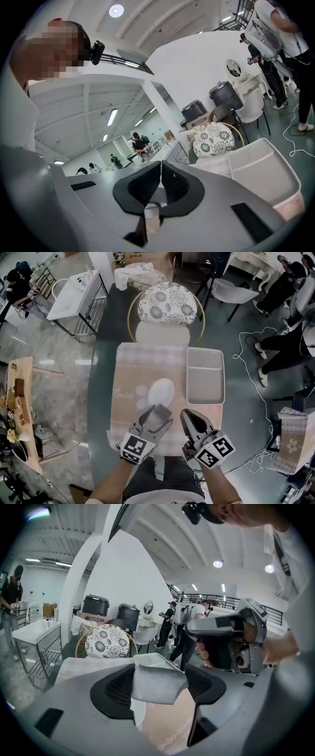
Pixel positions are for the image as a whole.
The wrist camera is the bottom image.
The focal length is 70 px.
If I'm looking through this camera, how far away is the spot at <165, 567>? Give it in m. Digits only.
5.793
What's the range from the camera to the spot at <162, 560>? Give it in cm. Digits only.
502.6
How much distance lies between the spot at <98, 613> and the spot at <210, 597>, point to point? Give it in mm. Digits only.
6626
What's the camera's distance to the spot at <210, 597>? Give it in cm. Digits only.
477.3
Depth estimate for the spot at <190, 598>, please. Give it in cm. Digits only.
564.3
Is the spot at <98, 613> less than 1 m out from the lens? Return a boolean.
false
